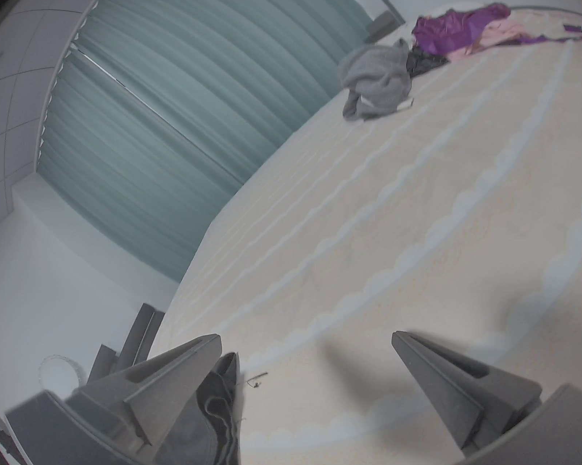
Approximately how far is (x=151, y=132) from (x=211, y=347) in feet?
6.079

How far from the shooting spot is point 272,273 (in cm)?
24.1

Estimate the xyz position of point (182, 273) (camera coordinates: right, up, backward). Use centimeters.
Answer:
(-132.4, -47.7, -207.8)

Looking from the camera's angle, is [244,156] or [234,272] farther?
[244,156]

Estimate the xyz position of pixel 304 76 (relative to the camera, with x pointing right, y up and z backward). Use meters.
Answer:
(0.082, 1.127, -1.139)

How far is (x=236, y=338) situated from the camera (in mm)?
211

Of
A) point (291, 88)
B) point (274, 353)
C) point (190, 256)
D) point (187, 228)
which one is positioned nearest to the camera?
point (274, 353)

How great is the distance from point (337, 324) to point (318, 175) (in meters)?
0.263

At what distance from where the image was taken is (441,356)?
0.168 ft

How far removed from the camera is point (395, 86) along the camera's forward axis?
9.06 inches

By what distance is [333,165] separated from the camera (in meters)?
0.304

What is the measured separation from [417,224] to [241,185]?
159.4 centimetres

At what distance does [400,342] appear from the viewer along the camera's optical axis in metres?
0.075

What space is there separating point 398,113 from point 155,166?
1.833 meters

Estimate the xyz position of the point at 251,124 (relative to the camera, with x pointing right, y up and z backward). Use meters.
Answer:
(-0.304, 0.819, -1.314)

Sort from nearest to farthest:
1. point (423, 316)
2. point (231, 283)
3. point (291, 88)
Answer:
point (423, 316) < point (231, 283) < point (291, 88)

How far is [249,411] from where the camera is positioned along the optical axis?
0.125 m

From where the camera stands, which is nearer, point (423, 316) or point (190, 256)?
point (423, 316)

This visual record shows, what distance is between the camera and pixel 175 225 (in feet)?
5.703

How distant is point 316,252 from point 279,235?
0.105m

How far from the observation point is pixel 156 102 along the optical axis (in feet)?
3.717

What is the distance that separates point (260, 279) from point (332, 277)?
0.127 meters

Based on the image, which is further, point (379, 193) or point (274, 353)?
point (379, 193)
